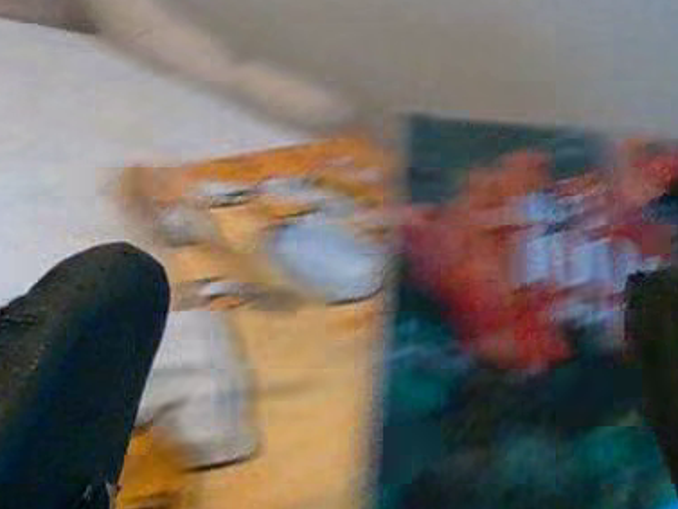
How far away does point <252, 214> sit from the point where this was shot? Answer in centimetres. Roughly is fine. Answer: about 75cm
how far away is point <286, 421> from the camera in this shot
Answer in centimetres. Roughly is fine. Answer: about 50cm
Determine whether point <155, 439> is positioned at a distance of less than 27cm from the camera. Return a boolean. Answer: false
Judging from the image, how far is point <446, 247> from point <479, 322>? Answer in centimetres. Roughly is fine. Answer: about 4cm
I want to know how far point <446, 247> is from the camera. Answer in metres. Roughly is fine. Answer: about 0.32m
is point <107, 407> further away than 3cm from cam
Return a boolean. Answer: true
